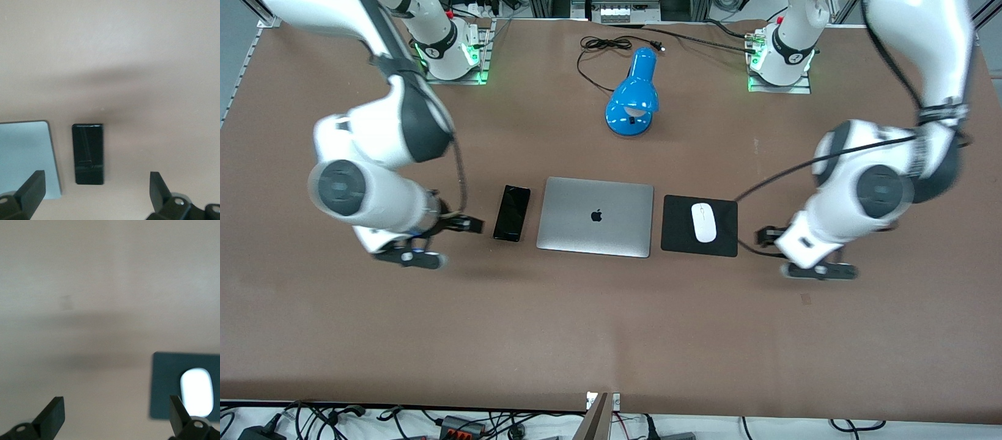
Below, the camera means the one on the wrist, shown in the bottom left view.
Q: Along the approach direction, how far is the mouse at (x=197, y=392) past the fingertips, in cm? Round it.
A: Approximately 20 centimeters.
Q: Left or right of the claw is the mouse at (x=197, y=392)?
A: Right.
